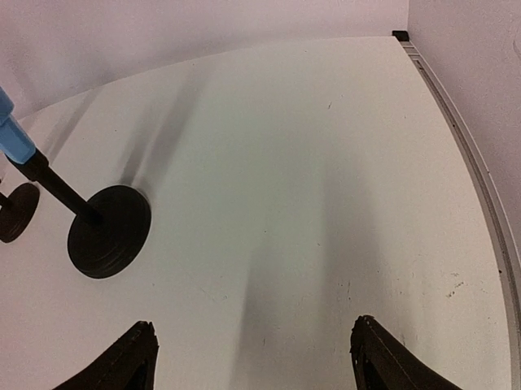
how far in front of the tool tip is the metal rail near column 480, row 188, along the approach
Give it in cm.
I'd say 13.1 cm.
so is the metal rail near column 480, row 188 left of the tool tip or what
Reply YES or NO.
NO
